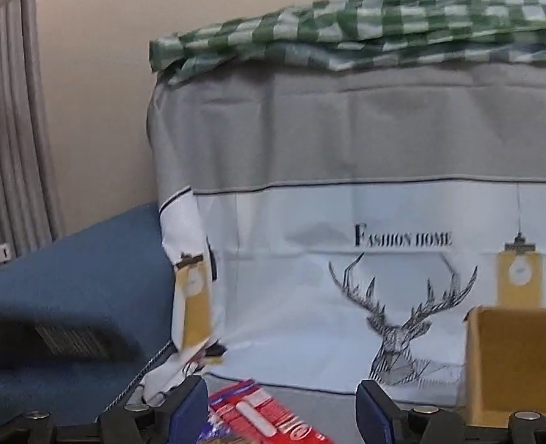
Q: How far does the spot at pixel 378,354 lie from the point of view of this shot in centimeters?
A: 51.3
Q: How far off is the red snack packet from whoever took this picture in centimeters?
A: 38.2
